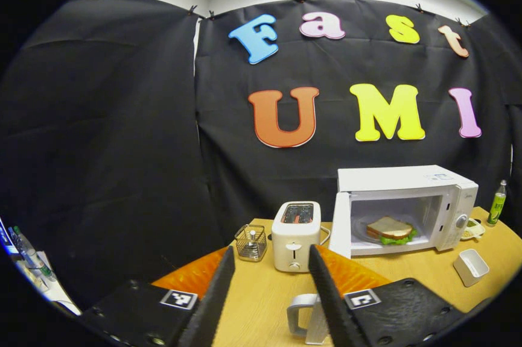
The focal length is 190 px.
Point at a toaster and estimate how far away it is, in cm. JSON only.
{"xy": [295, 230], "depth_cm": 40.0}
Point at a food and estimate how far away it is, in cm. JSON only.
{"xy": [389, 230], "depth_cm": 43.8}
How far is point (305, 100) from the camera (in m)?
0.751
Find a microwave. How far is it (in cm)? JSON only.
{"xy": [421, 195], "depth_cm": 35.8}
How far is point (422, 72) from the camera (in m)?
0.614
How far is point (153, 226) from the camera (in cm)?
58.8
